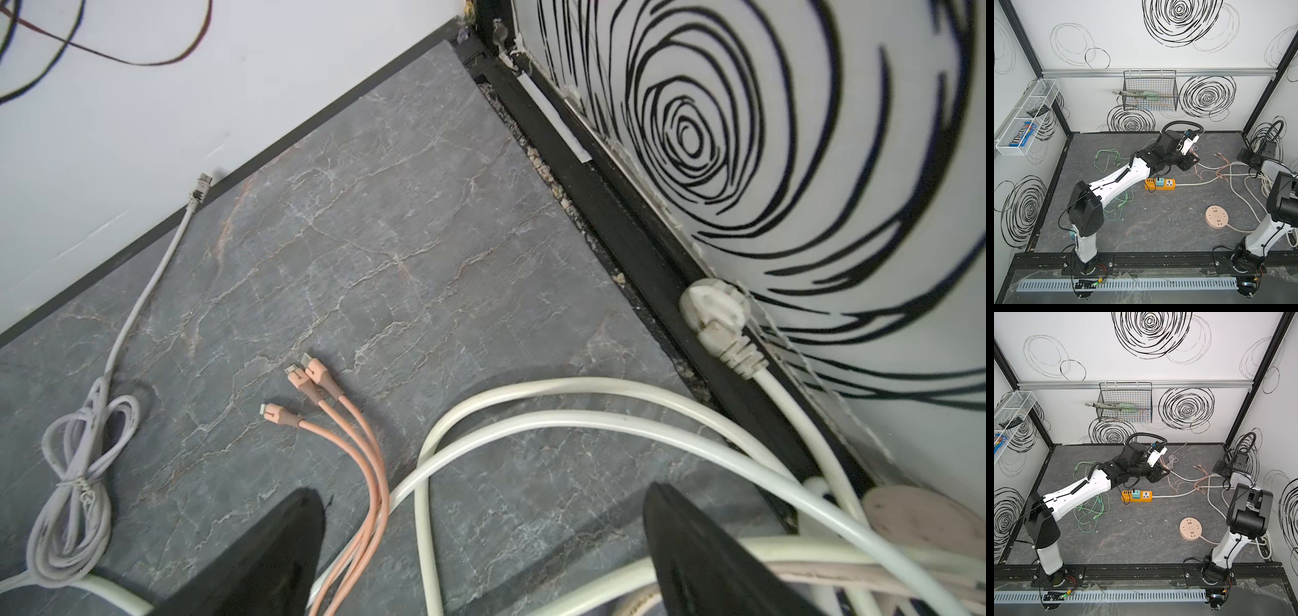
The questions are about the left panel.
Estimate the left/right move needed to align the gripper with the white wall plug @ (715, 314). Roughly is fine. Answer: 13 cm to the right
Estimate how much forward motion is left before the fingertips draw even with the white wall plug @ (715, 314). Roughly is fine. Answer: approximately 10 cm
